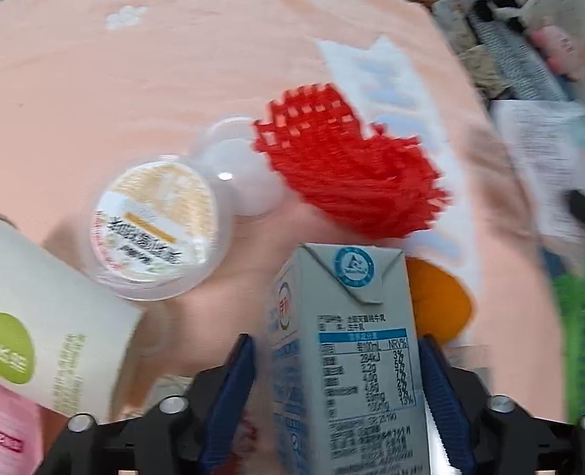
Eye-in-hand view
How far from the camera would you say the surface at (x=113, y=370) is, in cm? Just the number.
9.1
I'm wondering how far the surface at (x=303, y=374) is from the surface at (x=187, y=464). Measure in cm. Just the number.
4.3
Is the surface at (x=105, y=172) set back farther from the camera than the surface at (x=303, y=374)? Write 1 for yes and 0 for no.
1
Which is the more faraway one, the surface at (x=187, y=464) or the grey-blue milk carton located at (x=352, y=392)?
grey-blue milk carton located at (x=352, y=392)
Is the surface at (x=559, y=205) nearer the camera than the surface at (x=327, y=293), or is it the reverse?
surface at (x=327, y=293)
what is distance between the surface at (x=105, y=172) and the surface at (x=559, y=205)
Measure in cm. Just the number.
25.7
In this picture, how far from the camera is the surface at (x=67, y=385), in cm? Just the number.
8.2
